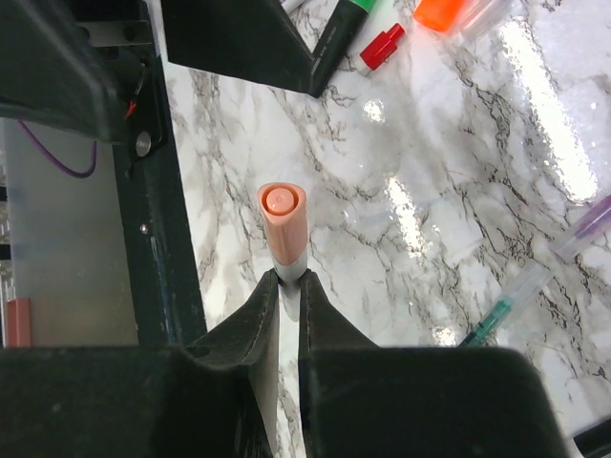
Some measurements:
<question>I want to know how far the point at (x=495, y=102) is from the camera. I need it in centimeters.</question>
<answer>about 23.3 centimeters</answer>
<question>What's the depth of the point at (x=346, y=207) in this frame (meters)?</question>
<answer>about 0.293 meters</answer>
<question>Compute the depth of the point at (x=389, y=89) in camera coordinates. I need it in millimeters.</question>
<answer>about 275 millimeters</answer>
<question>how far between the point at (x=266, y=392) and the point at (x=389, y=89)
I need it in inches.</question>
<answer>about 10.1 inches</answer>
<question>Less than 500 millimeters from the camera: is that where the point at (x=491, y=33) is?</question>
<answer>yes</answer>
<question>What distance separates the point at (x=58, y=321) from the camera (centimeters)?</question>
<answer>about 57.3 centimeters</answer>
